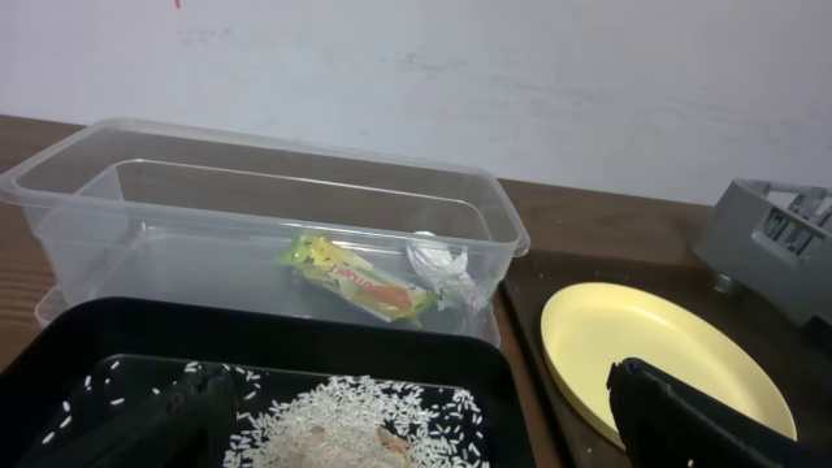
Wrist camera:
[request] How far does the TCP still need to travel forward to reach the level of the snack wrapper at (394, 299)?
[reply] around 171 mm
[request] Which direction and how far sideways to align the fingertips with the snack wrapper at (394, 299)?
[reply] 17 mm to the left
[request] How far forward of the tool tip is the black tray at (151, 336), along the tool axis?
[reply] around 137 mm
[request] Which direction and how far sideways to align the fingertips with the black tray at (151, 336)?
[reply] 168 mm to the left
